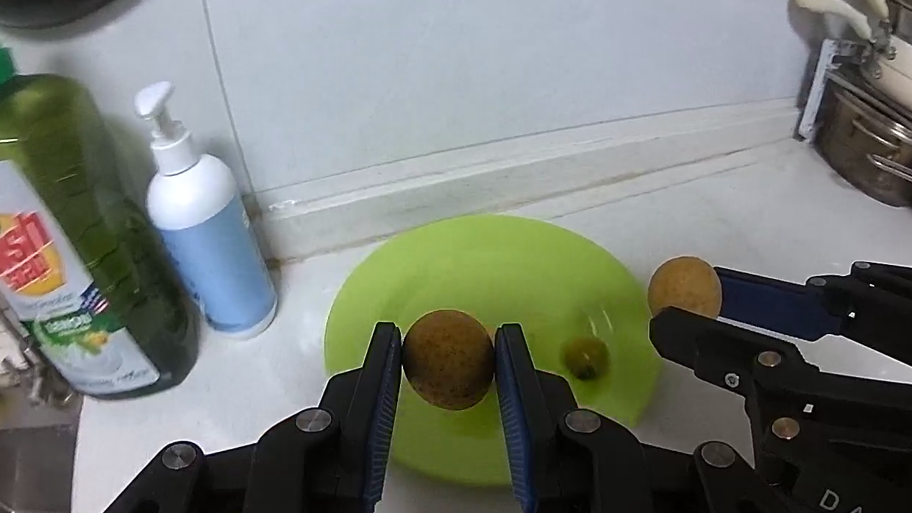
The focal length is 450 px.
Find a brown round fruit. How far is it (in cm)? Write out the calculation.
Position in the image: (449, 355)
Edges: (449, 309), (449, 411)
Apparent span = 411 − 309 = 102 px
Real span ≈ 2.8 cm
Distance from the camera = focal length × real span ÷ apparent span = 450 × 2.8 ÷ 102 = 12.4 cm
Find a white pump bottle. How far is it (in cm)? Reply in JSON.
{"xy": [205, 230], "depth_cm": 23.9}
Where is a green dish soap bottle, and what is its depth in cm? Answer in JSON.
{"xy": [62, 238], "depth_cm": 17.3}
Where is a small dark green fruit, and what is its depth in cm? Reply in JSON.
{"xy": [585, 355], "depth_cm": 25.6}
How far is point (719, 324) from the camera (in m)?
0.12
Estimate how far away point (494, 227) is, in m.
0.37
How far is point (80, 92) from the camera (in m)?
0.19
